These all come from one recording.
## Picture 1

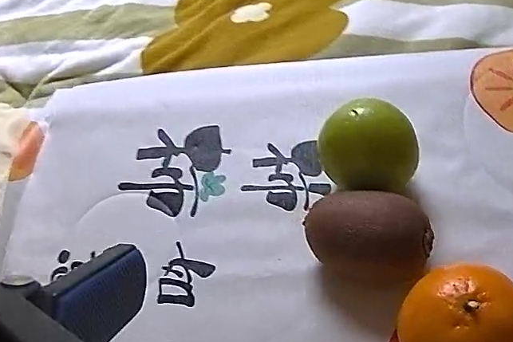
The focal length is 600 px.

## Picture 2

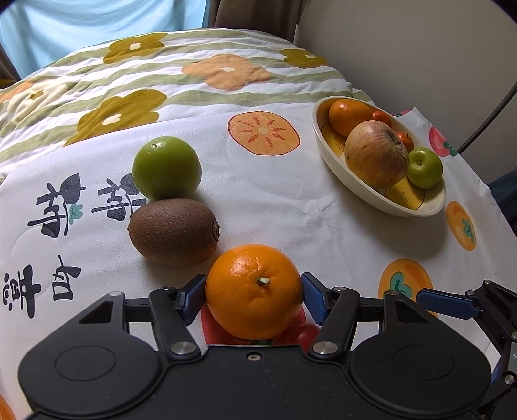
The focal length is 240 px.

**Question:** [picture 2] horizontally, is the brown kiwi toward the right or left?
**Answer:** left

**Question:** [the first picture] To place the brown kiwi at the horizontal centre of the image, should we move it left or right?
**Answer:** left

